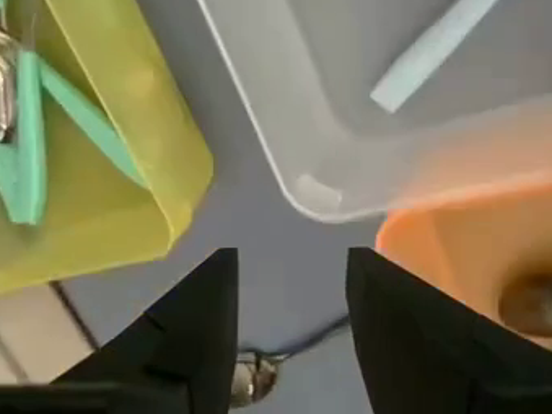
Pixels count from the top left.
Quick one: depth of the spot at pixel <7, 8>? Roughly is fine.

approximately 29 cm

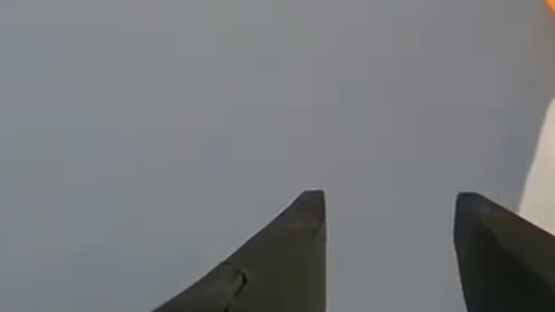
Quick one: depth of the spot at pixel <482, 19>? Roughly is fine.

approximately 30 cm

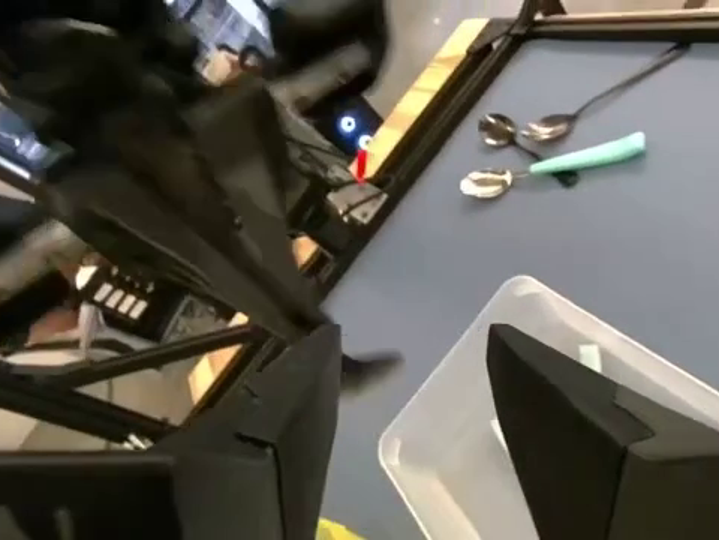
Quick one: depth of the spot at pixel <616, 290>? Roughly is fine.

approximately 38 cm

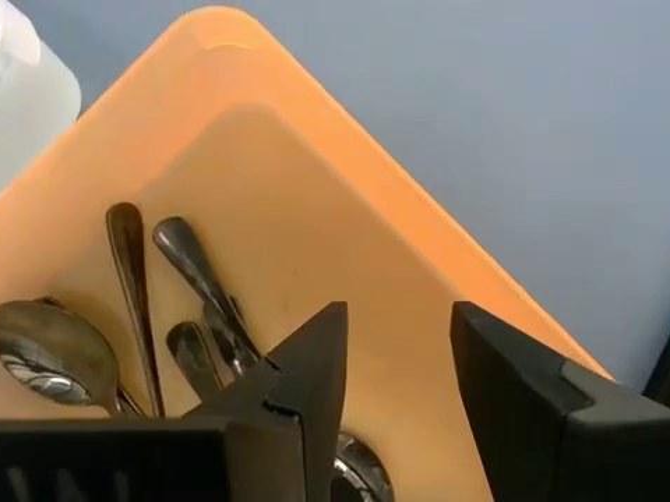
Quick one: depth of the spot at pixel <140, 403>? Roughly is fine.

approximately 21 cm

